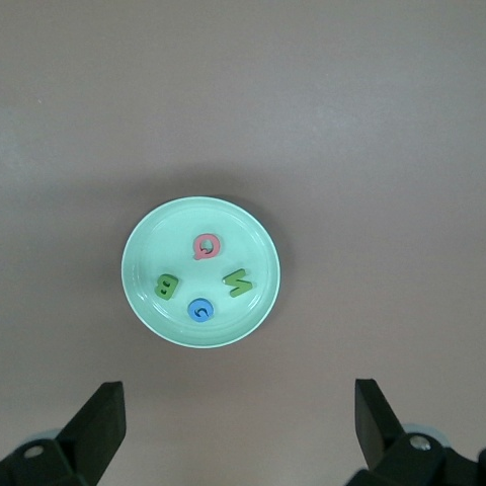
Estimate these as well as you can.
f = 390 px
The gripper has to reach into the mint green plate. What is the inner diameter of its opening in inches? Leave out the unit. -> 7.4
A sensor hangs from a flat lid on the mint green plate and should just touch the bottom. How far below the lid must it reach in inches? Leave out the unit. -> 0.9
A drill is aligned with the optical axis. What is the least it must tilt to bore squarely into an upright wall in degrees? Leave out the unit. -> 77
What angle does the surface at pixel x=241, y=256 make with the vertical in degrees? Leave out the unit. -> 89
